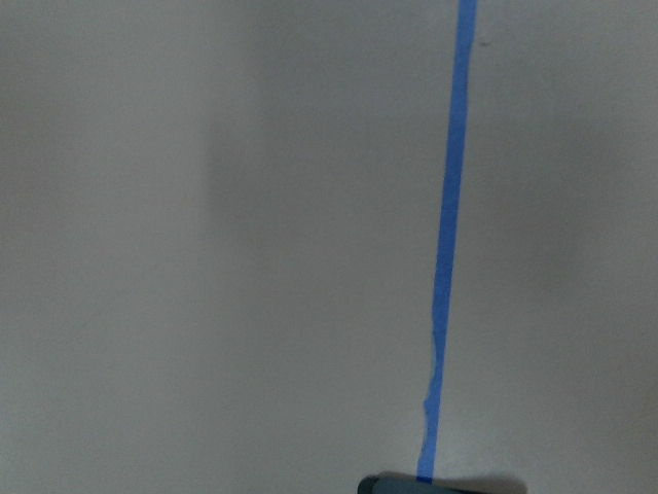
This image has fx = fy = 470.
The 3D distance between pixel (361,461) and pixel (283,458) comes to 5.2 cm.
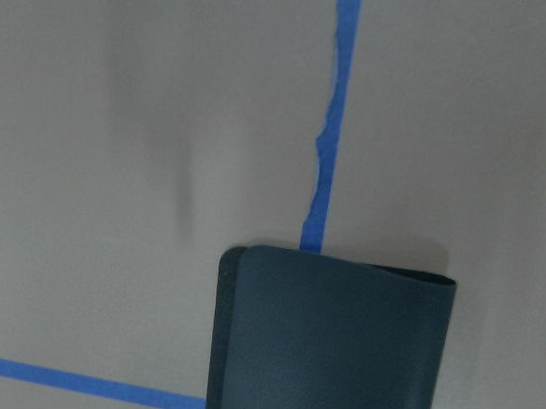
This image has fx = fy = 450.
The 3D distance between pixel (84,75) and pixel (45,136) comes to 3.6 cm.
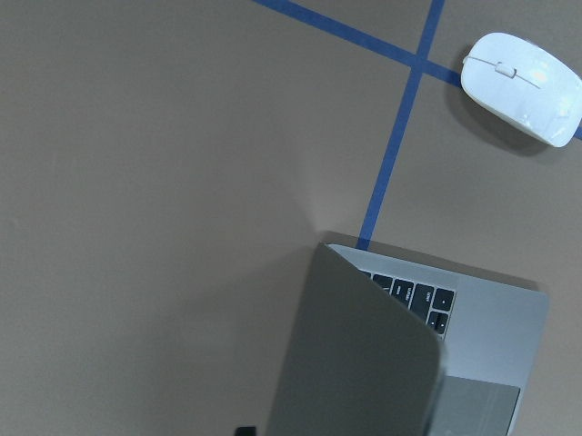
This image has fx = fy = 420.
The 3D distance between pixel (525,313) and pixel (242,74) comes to 29.9 cm.
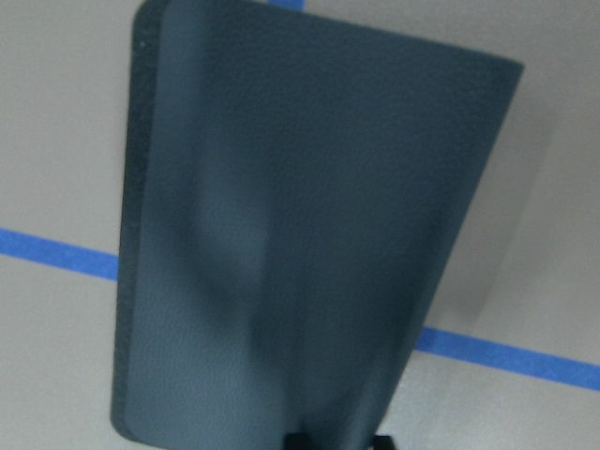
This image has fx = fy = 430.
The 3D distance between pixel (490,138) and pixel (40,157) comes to 13.8 cm.
